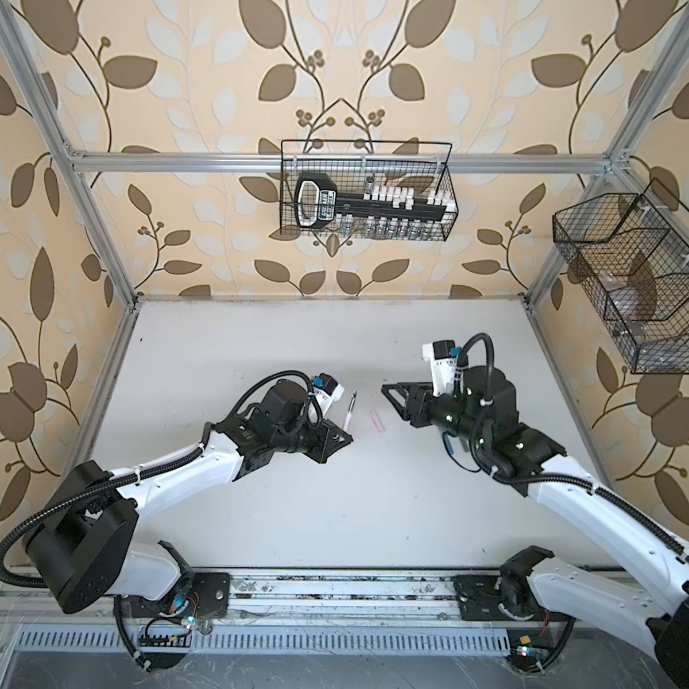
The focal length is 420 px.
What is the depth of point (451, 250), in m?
1.135
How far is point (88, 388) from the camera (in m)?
1.076
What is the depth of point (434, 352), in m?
0.699
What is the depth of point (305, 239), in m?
1.129
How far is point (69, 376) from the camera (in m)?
0.980
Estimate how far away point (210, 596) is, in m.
0.751
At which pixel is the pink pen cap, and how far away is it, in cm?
(377, 421), 96.9 cm
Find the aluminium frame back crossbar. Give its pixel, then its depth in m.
(73, 161), 0.923 m
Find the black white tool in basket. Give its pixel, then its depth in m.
(317, 201), 0.847 m
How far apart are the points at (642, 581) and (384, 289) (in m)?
0.899
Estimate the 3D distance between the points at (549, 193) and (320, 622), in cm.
104.0
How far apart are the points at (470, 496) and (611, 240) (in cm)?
62.1
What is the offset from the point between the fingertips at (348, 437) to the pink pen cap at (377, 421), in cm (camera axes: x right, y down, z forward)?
8.2, -0.1, 15.9
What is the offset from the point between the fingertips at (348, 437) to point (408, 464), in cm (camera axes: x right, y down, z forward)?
13.5, 7.8, 8.5
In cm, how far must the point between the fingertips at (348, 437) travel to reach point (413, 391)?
17.9
